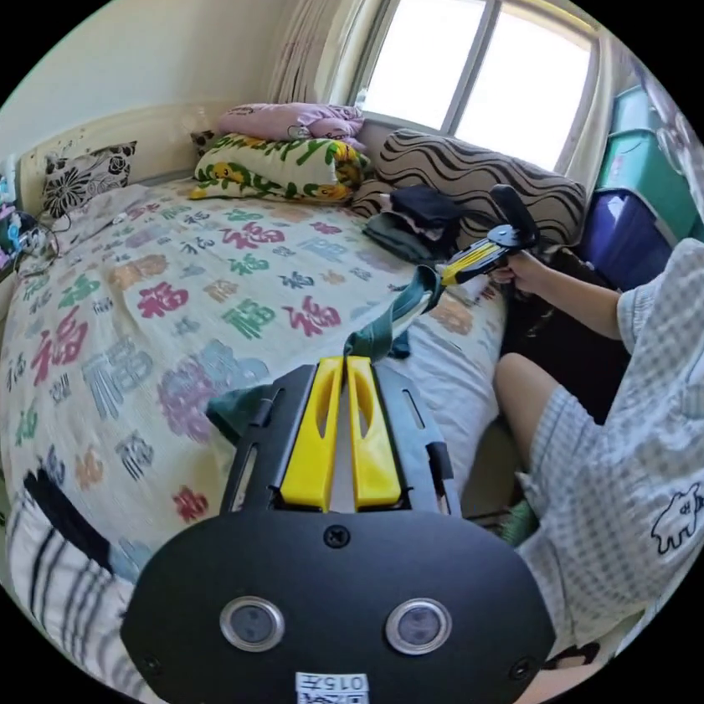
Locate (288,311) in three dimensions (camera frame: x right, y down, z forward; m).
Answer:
(-0.157, -0.099, 0.563)

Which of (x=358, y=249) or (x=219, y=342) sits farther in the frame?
(x=358, y=249)

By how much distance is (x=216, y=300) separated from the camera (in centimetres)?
53.0

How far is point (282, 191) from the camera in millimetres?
1103

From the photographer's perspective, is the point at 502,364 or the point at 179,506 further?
the point at 502,364

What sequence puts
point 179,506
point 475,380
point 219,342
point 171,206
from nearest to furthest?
point 179,506, point 219,342, point 475,380, point 171,206

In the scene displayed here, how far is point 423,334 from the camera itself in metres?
0.64

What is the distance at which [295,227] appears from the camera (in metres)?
0.90

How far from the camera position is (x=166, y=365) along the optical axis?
1.264 feet

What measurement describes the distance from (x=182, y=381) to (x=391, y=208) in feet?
3.37

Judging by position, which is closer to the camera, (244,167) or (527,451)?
(527,451)

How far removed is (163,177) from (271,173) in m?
1.02

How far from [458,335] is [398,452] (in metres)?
0.70

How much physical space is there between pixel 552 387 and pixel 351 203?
4.496 feet

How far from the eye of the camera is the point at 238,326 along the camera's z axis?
0.50 meters

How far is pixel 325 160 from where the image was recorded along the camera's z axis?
0.93 meters

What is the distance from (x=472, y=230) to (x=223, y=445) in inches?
52.31

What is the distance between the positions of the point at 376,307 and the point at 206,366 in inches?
18.22

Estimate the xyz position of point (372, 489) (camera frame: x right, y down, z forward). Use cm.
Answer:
(0.6, 4.0, 6.3)

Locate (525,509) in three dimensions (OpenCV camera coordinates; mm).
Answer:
(407, 362, 386)

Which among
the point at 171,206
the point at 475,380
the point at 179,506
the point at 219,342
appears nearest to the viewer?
the point at 179,506

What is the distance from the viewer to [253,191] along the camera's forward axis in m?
1.06

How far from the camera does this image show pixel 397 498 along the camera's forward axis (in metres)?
0.06
